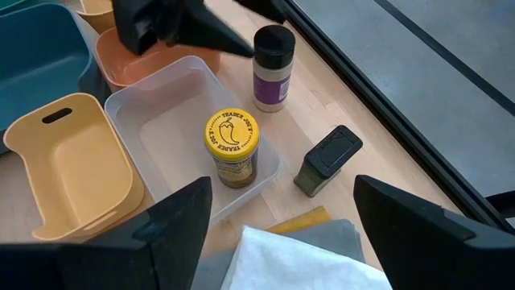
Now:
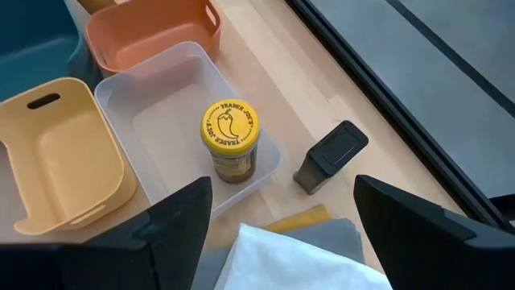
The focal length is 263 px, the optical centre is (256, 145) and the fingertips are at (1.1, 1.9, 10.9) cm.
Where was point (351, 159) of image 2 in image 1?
[346, 161]
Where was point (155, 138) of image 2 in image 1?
[161, 146]
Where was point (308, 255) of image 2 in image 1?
[310, 256]
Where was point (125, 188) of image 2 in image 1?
[134, 195]
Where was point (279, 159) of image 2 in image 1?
[279, 163]
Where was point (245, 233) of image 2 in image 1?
[248, 235]
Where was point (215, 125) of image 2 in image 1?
[217, 132]
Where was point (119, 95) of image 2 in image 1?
[127, 107]
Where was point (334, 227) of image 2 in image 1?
[333, 228]
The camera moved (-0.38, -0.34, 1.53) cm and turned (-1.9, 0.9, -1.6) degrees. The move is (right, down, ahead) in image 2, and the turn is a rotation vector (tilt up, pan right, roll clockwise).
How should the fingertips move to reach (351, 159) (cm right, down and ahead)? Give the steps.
Same point in image 1: (346, 161)
Lens distortion: small
With the camera's turn undone = (346, 161) rotated by (1.9, -0.9, 1.6) degrees = (341, 155)
Disparity in x = 341 - 351 = -10 px
Pixels from centre = 341 - 256 = 85 px
Depth = (focal length * move right - pixels from centre * move ahead) / disparity = (263 * (-0.38) - 85 * 1.53) / (-10) = (-99.94 - 130.05) / (-10) = -229.99 / (-10) = 23.0 cm
Right of the camera = (x - centre x) * depth / focal length = (351 - 256) * 23.0 / 263 = 8.3 cm
Down from the camera = (y - centre y) * depth / focal length = (159 - 145) * 23.0 / 263 = 1.2 cm
From the fingertips = (right, down, depth) - fingertips = (8.3, 1.2, 23.0) - (1.1, 1.9, 10.9) = (7.2, -0.7, 12.1) cm
Between the fingers? no
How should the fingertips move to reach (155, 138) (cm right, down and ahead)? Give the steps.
Same point in image 1: (161, 146)
Lens distortion: small
With the camera's turn undone = (161, 146) rotated by (1.9, -0.9, 1.6) degrees = (156, 135)
Disparity in y = 135 - 138 = -3 px, too small to triangulate
Depth ~ 32.8 cm
Right of the camera ~ -12.7 cm
Down from the camera ~ -1.0 cm
From the fingertips = (right, down, depth) - fingertips = (-12.7, -1.0, 32.8) - (1.1, 1.9, 10.9) = (-13.8, -2.9, 21.9) cm
Between the fingers? no
